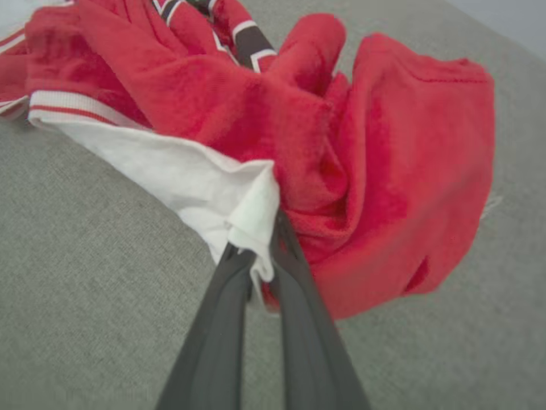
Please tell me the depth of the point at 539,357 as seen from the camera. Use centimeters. 14.9 cm
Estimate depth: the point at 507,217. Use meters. 0.175 m
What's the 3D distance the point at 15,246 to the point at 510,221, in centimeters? 29.6 cm
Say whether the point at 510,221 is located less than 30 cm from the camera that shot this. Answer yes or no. yes
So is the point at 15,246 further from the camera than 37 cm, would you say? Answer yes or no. no
